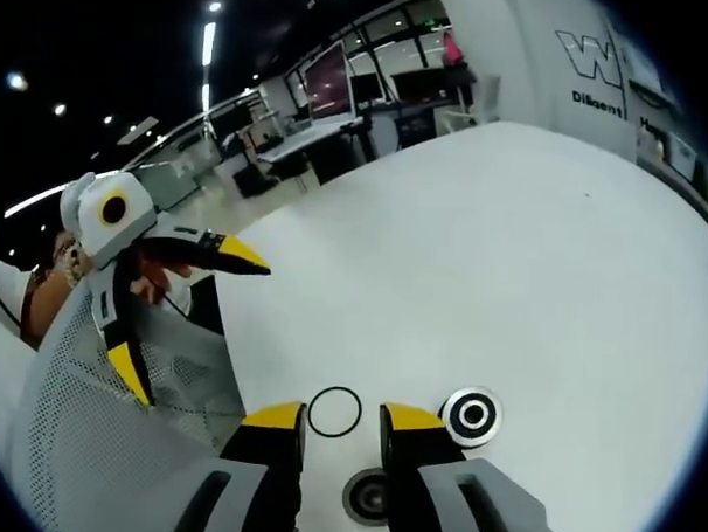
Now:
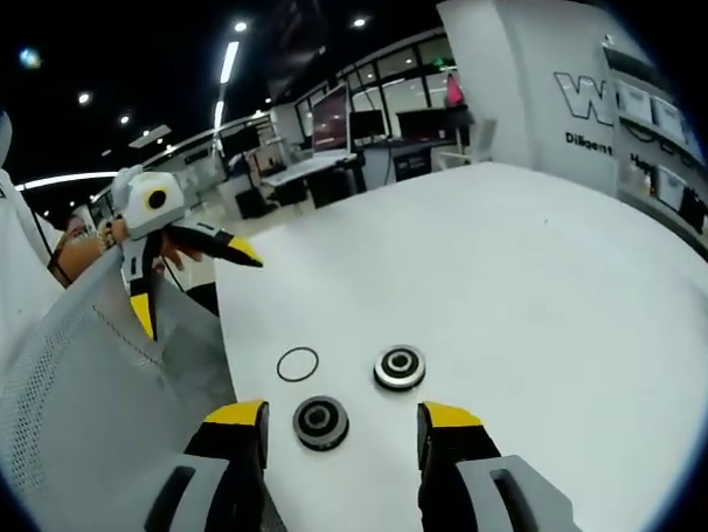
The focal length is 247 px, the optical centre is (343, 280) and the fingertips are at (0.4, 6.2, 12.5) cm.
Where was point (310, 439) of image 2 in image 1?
[364, 519]
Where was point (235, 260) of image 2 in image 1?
[233, 269]
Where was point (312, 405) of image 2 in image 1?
[366, 481]
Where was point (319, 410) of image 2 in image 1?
[375, 491]
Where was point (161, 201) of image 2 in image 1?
[121, 211]
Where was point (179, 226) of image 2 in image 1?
[153, 236]
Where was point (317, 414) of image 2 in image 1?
[373, 496]
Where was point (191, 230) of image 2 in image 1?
[169, 239]
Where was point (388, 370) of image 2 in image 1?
[459, 426]
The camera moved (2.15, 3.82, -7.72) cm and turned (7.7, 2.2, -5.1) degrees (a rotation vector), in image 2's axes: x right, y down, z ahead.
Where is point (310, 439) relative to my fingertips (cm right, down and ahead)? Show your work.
Same point in image 1: (364, 519)
Lens distortion: too large to triangulate
Depth by eye ≈ 15.1 cm
Right of the camera ≈ -2.4 cm
Down from the camera ≈ 11.4 cm
From the fingertips = (right, down, depth) - fingertips = (-2.4, 11.4, 15.1) - (0.4, 6.2, 12.5) = (-2.8, 5.2, 2.6) cm
Between the fingers? no
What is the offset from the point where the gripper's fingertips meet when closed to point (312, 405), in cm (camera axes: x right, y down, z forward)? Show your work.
Same point in image 1: (366, 481)
Lens distortion: too large to triangulate
Depth by eye ≈ 17.3 cm
Right of the camera ≈ -2.4 cm
Down from the camera ≈ 9.6 cm
From the fingertips = (right, down, depth) - fingertips = (-2.4, 9.6, 17.3) - (0.4, 6.2, 12.5) = (-2.8, 3.4, 4.8) cm
Between the fingers? no
